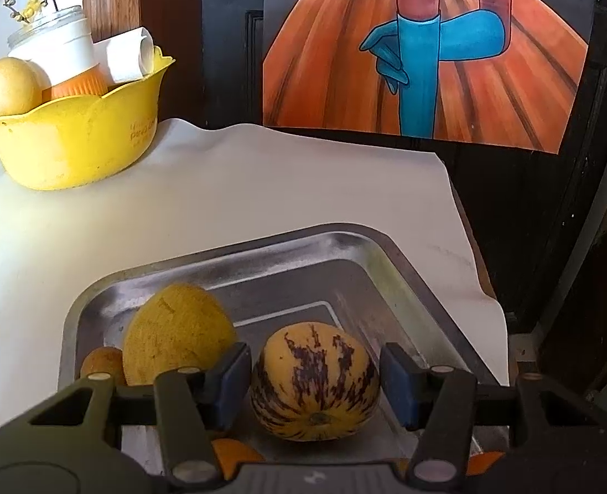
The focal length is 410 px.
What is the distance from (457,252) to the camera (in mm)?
293

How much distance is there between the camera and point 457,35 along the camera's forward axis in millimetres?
589

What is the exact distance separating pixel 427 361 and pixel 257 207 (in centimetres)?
18.7

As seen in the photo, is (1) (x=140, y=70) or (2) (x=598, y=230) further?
(2) (x=598, y=230)

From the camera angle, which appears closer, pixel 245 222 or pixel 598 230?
pixel 245 222

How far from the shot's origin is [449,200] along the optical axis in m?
0.354

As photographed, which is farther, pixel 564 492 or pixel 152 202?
pixel 152 202

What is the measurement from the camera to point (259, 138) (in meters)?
0.435

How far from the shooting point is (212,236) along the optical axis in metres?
0.295

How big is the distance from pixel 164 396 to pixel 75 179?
12.30 inches

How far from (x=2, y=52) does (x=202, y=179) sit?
11.33 inches

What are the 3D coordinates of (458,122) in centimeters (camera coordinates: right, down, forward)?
(28.1, -22.8, 68.6)

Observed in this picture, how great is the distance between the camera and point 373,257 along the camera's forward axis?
0.828 ft

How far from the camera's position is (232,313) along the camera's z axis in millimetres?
229

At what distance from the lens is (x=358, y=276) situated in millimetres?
251

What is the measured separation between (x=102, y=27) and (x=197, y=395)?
0.459 m

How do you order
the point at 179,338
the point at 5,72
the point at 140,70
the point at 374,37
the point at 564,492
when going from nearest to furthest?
the point at 564,492, the point at 179,338, the point at 5,72, the point at 140,70, the point at 374,37

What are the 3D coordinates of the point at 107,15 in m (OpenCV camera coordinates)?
(-0.227, -0.265, 0.377)

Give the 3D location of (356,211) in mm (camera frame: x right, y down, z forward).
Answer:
(43, -29, 331)

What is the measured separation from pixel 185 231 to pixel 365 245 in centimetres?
13.4

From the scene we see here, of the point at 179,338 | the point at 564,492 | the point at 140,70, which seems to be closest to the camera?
the point at 564,492

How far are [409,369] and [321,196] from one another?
248 mm

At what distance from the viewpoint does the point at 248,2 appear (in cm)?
56.9
